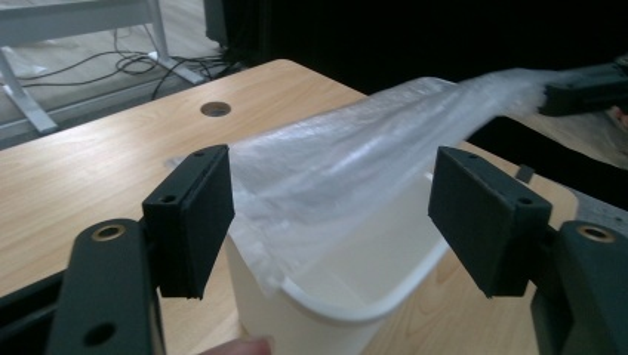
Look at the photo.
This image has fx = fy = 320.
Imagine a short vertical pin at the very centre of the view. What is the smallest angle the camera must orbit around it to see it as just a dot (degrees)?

49°

